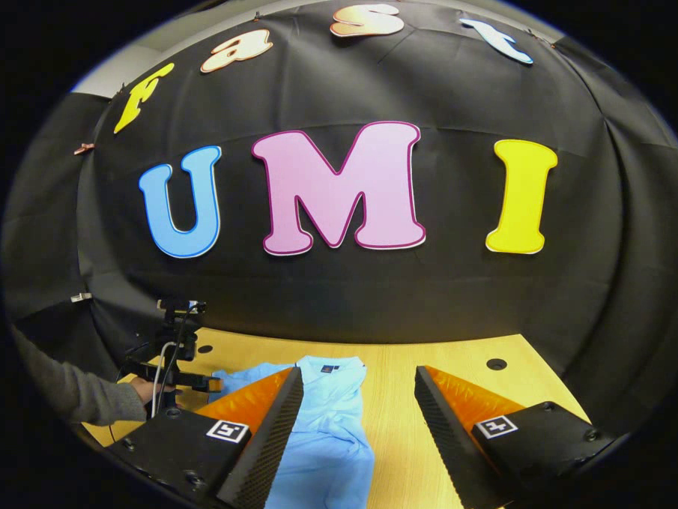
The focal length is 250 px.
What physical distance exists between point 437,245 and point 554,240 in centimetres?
32.3

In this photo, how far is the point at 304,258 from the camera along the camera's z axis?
0.57 metres

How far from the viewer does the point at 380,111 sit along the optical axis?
1.360 ft

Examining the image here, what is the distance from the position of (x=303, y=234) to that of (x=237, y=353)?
451mm

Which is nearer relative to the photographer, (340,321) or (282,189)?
(282,189)

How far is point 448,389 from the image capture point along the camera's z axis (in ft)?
0.33

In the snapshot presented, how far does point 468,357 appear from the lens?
1.628 feet

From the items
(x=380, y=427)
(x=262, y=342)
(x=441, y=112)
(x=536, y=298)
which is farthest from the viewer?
(x=262, y=342)

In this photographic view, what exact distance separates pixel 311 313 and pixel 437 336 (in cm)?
36.2

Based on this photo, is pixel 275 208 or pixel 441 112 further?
pixel 275 208

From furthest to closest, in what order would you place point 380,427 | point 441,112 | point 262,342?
1. point 262,342
2. point 441,112
3. point 380,427

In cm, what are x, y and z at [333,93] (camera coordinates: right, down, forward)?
(-1.9, -40.2, 41.5)

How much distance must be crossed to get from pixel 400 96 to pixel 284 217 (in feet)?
1.33

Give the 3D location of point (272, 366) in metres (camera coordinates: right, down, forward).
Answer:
(-0.180, 0.330, 0.548)

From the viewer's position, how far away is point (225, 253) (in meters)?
0.61

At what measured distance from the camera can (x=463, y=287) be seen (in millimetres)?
521

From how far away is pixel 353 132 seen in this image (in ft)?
1.45

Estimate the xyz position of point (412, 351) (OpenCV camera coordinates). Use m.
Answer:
(0.195, 0.296, 0.573)

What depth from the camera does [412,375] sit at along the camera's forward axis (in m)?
0.47

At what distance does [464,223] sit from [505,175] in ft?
0.54

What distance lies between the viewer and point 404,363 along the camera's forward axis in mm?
528

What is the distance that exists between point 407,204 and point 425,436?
515 millimetres

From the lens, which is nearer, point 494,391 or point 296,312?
point 494,391
